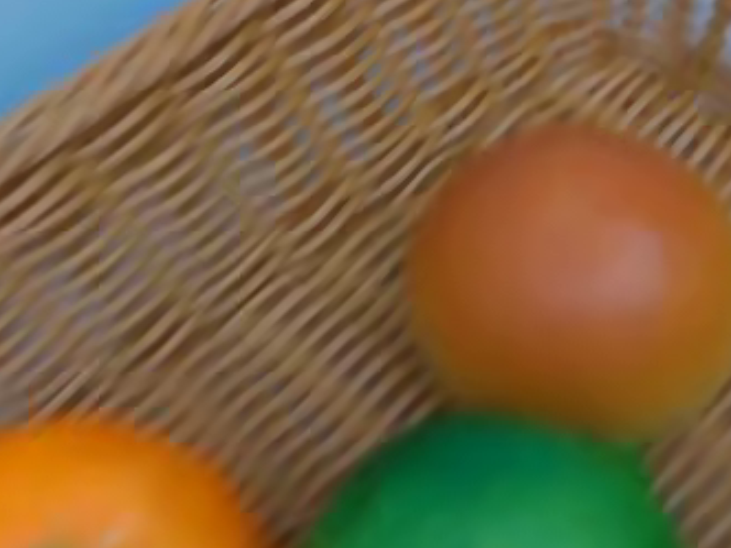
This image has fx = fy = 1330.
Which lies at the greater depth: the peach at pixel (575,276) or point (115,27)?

point (115,27)

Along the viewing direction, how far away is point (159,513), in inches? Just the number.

8.8

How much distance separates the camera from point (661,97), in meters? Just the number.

0.322

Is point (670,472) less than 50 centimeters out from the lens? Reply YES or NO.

YES

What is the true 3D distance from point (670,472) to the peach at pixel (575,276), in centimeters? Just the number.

5.1

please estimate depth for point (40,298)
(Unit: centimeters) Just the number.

26.5

